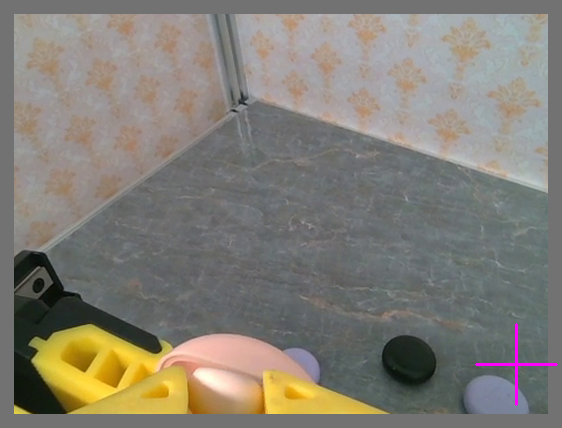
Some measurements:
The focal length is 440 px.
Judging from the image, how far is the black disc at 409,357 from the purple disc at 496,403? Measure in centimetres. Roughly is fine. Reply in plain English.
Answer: Just about 8 cm.
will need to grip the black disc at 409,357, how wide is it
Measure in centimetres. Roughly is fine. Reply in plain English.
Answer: Approximately 5 cm.
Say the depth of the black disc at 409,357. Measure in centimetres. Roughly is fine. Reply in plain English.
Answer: Maybe 42 cm.
